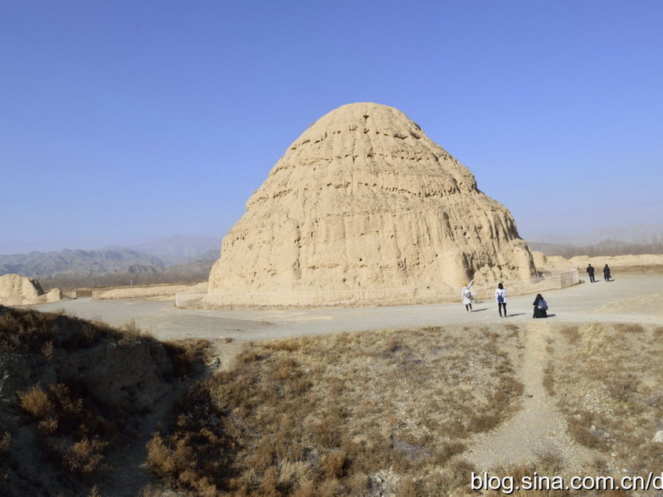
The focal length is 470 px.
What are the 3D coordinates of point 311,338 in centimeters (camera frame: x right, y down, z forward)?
(-75, 329, 1710)

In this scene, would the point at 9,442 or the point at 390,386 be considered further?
the point at 390,386

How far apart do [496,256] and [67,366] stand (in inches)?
1019

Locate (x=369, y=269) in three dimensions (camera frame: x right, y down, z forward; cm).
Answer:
(229, 123, 2793)

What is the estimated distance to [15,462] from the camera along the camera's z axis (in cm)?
850

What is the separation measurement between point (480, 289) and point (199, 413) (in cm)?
1977

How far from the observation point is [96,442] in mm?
9864

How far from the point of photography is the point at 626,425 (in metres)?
12.2

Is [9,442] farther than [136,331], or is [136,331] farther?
[136,331]

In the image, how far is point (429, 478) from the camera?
11.1 m

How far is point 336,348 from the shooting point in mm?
16340

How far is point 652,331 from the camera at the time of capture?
51.5 feet

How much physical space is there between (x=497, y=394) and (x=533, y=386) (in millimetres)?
1379

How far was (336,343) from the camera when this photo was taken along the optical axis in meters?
16.7

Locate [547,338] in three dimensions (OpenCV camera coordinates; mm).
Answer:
(7629, 3175, 16708)

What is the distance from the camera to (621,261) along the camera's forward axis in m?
64.7

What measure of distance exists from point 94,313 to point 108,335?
66.4 ft

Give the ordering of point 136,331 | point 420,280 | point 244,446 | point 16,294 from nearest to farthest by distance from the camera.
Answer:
point 244,446, point 136,331, point 420,280, point 16,294

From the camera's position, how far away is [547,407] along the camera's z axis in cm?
1355

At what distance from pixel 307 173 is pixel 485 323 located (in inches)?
722

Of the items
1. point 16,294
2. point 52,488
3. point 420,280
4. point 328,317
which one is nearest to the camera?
point 52,488

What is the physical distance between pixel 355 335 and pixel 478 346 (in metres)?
4.37
